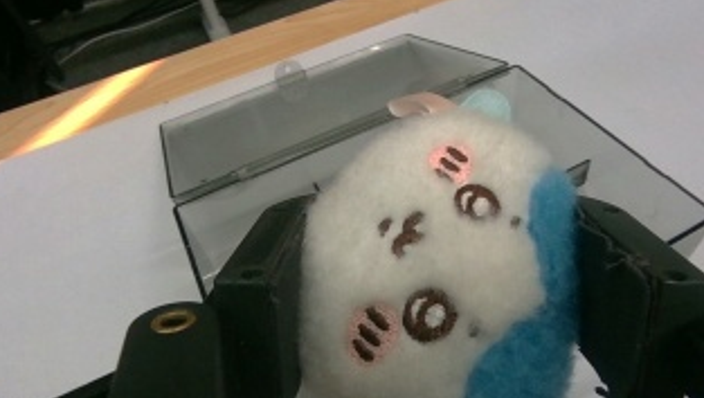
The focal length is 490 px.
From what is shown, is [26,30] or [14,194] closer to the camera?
[14,194]

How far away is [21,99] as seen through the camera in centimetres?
135.7

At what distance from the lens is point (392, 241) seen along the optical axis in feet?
0.236

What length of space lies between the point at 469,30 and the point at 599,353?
1.079 feet

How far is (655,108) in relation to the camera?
10.96 inches

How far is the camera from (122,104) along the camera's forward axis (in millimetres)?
394

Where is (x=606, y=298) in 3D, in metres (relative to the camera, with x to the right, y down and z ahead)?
(0.039, 0.015, 0.072)

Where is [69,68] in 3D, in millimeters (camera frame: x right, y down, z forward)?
(-941, -434, 1723)

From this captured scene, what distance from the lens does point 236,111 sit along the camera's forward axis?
0.330m

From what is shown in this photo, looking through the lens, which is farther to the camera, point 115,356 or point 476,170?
point 115,356

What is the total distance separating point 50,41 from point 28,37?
1.842ft

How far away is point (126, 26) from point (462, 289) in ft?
6.880

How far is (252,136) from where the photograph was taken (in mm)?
310

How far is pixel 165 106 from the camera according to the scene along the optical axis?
0.348 metres

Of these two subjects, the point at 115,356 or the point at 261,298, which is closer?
the point at 261,298

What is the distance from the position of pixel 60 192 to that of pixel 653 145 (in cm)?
34.4

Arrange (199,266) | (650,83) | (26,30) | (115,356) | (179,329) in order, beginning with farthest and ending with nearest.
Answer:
(26,30) > (650,83) > (115,356) > (199,266) > (179,329)

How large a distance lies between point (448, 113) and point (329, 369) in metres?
0.048

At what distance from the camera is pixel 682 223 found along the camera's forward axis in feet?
0.601

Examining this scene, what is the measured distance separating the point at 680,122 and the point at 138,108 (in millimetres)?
372

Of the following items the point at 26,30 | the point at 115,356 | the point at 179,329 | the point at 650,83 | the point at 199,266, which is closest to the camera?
the point at 179,329

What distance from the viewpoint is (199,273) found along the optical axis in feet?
0.626

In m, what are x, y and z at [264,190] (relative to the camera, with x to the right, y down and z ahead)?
(-0.040, -0.004, 0.233)
